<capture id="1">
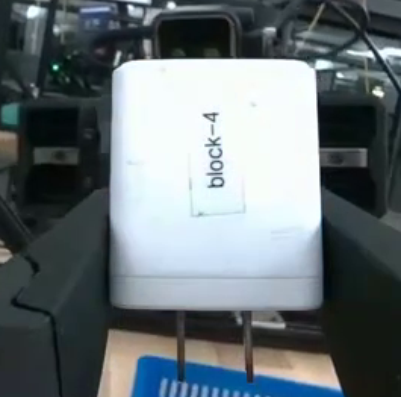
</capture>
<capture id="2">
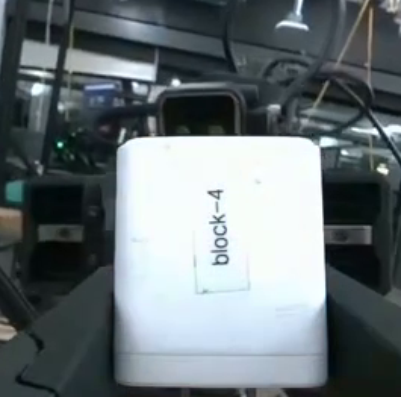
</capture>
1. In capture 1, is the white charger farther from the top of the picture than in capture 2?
no
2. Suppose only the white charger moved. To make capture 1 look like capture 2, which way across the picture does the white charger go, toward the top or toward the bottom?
toward the bottom
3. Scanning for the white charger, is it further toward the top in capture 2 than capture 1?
no
